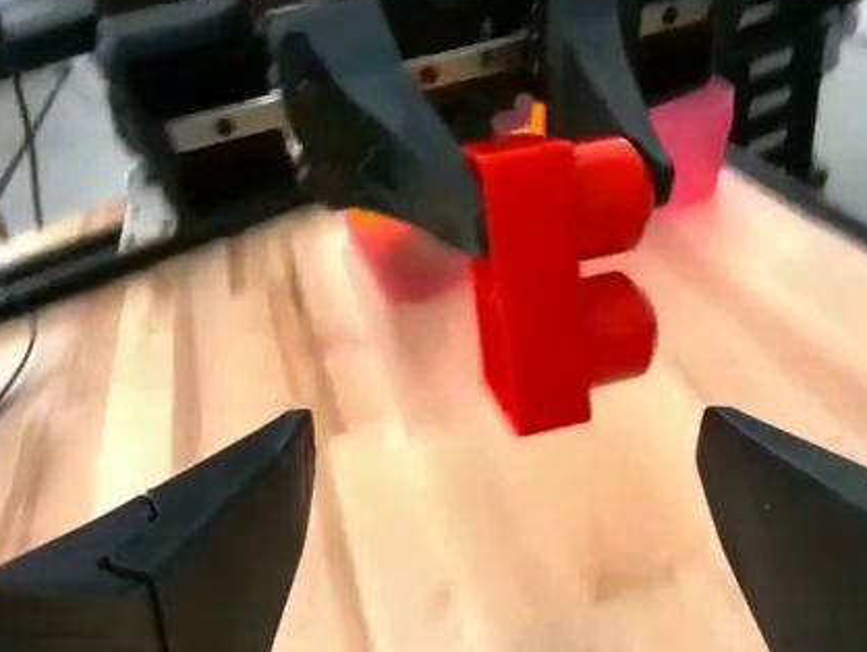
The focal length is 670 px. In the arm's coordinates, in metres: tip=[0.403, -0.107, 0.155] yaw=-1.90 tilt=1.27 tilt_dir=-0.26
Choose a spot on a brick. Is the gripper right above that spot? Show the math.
Brick: at (558, 279)
Where the gripper would land: below the picture
Offset right in the picture ≈ 0.013 m
Offset up in the picture ≈ 0.030 m
Picture right, in the arm's axes = (cos(yaw), sin(yaw)) = (cos(-1.90), sin(-1.90)) = (-0.323, -0.946)
Picture up, in the arm's axes = (-sin(yaw), cos(yaw)) = (0.946, -0.323)
Move = offset right × picture right + offset up × picture up = 0.013 × (-0.323, -0.946) + 0.030 × (0.946, -0.323) = (0.024, -0.022) m
Goal = tip + move = (0.403, -0.107) + (0.024, -0.022) = (0.427, -0.129) m
Length of the move = √(0.024² + (-0.022)²) = 0.033 m
Lined up (within 0.02 m)? 0.033 ≥ 0.02, so no
